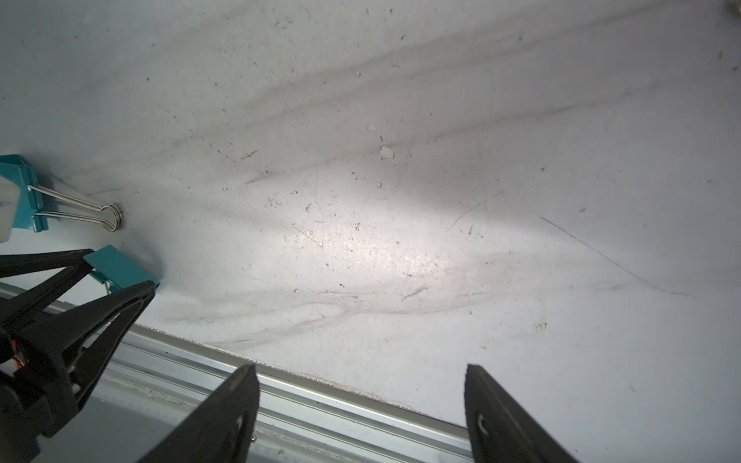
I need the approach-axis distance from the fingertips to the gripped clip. ~0.109 metres
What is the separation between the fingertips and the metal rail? ~0.164 metres
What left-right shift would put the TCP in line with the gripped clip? left 0.195 metres
